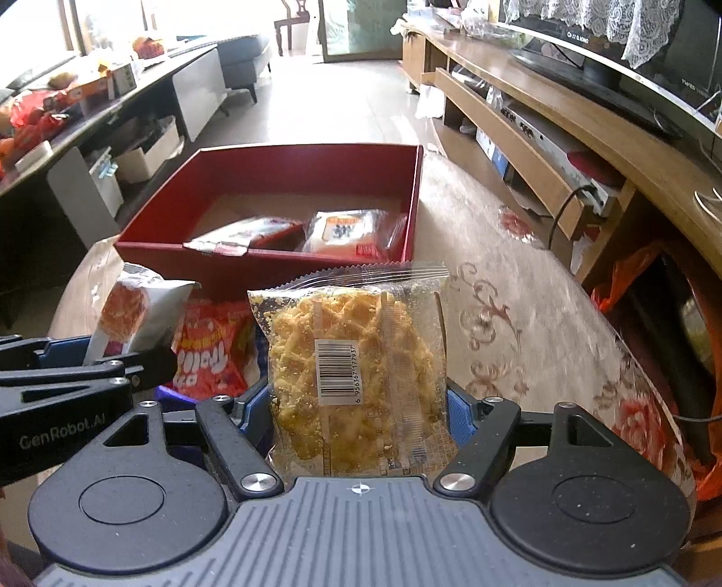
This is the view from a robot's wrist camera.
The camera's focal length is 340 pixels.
Seen from the camera, of the red box near x=413, y=199 and the white packet near x=136, y=312 the further one is the red box.
The point at x=392, y=191 has a depth from the camera of 14 in.
Of the red candy bag near x=210, y=357 and the point at x=531, y=220, the one nearer the lens is the red candy bag near x=210, y=357.
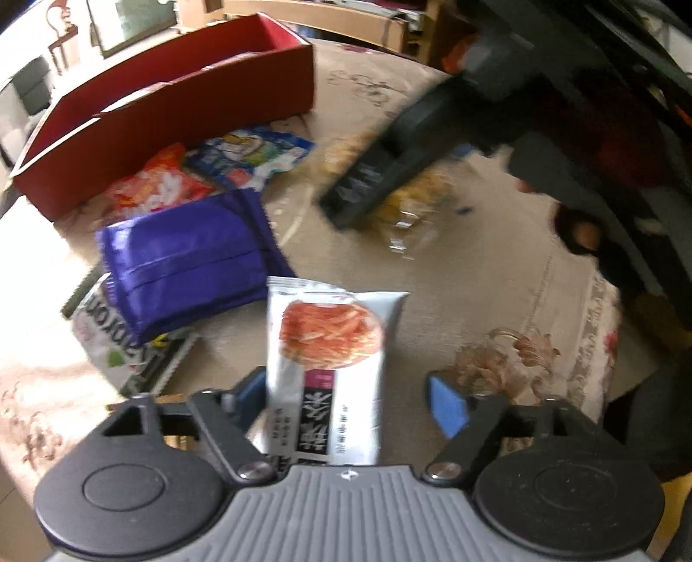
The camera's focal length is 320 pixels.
Seen from the camera, of the white packet near x=328, y=358 and the point at x=602, y=343 the further one is the point at x=602, y=343.
The purple packet near x=186, y=264 has a depth from the camera of 6 in.
Of the point at x=171, y=63 and the point at x=297, y=161, the one nearer the lens is the point at x=297, y=161.
